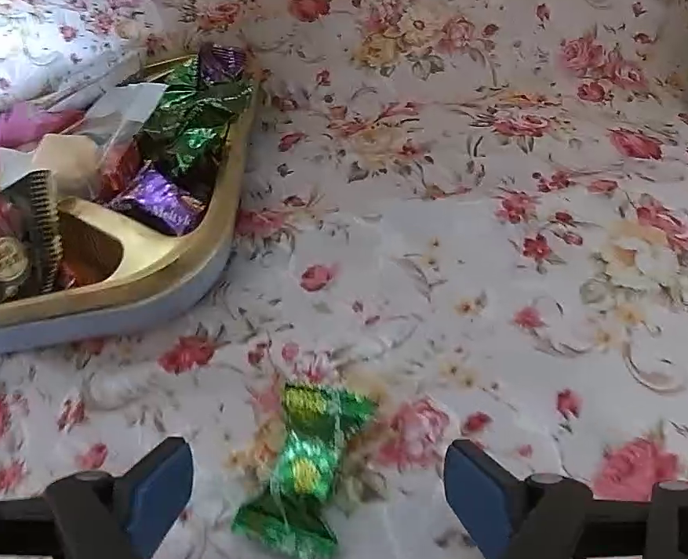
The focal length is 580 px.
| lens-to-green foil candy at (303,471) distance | 17.3 cm |
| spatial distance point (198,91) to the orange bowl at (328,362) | not in view |
